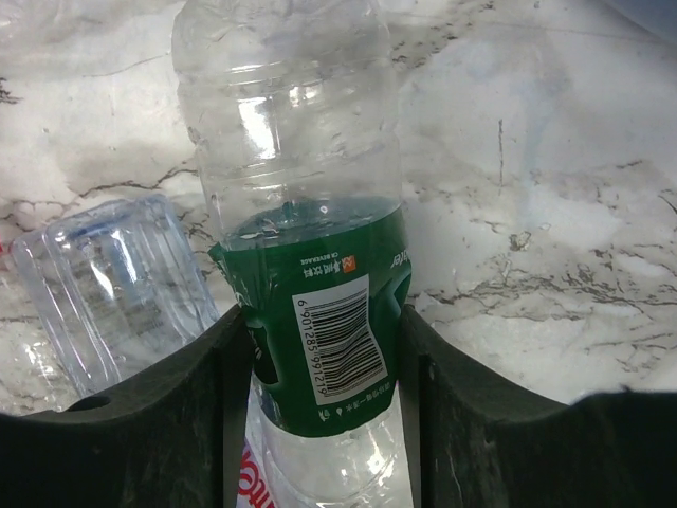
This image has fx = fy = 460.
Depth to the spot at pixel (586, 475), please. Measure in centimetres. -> Around 3.7 centimetres.
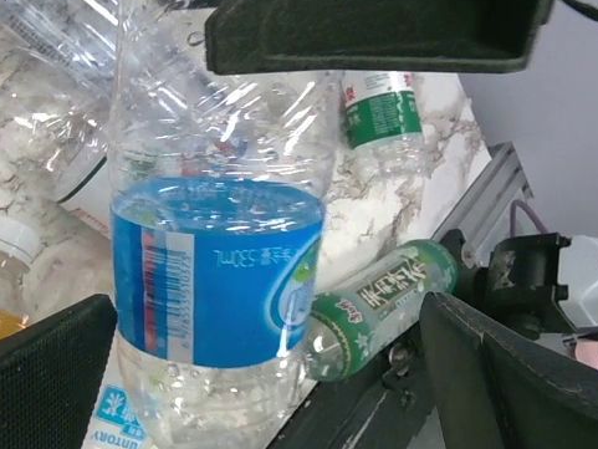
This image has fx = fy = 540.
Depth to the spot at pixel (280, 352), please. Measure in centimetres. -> Around 15.5 centimetres.
